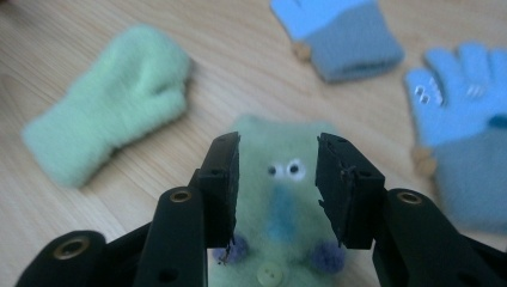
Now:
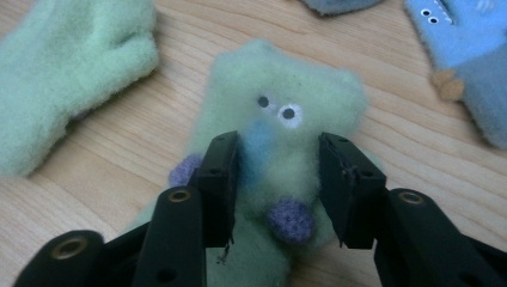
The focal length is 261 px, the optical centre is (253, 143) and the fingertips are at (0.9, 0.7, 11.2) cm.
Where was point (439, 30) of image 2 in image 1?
[427, 110]
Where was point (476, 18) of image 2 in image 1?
[464, 102]
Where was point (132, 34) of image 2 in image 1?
[168, 85]
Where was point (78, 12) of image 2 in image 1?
[131, 66]
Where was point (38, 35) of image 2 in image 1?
[101, 81]
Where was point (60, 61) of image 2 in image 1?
[113, 104]
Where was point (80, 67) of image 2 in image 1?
[127, 110]
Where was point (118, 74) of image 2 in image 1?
[152, 118]
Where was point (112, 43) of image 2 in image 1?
[153, 92]
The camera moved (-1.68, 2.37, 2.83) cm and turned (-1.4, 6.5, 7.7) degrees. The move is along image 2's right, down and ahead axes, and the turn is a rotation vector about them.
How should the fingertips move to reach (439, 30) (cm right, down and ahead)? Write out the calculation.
Same point in image 1: (427, 110)
Lens distortion: small
With the camera's turn undone = (427, 110) rotated by (1.4, -6.5, -7.7) degrees = (382, 86)
Shift in x = 382 − 439 = -57 px
Pixels from centre = 382 − 253 = 129 px
Depth = (focal length × move right − pixels from centre × move ahead) ÷ shift = (261 × (-1.68) − 129 × 2.83) ÷ (-57) = (-438.48 − 365.07) ÷ (-57) = -803.55 ÷ (-57) = 14.1 cm
Right of the camera ≈ 10.2 cm
Down from the camera ≈ -6.2 cm
Offset = (right, down, depth) − fingertips = (10.2, -6.2, 14.1) − (0.9, 0.7, 11.2) = (9.3, -6.9, 2.9) cm
Between the fingers? no
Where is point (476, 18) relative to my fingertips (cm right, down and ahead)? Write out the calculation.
Same point in image 1: (464, 102)
Lens distortion: small
With the camera's turn undone = (464, 102) rotated by (1.4, -6.5, -7.7) degrees = (413, 75)
Shift in x = 413 − 476 = -63 px
Pixels from centre = 413 − 253 = 160 px
Depth = (focal length × move right − pixels from centre × move ahead) ÷ shift = (261 × (-1.68) − 160 × 2.83) ÷ (-63) = (-438.48 − 452.8) ÷ (-63) = -891.28 ÷ (-63) = 14.1 cm
Right of the camera ≈ 12.2 cm
Down from the camera ≈ -6.8 cm
Offset = (right, down, depth) − fingertips = (12.2, -6.8, 14.1) − (0.9, 0.7, 11.2) = (11.3, -7.5, 2.9) cm
Between the fingers? no
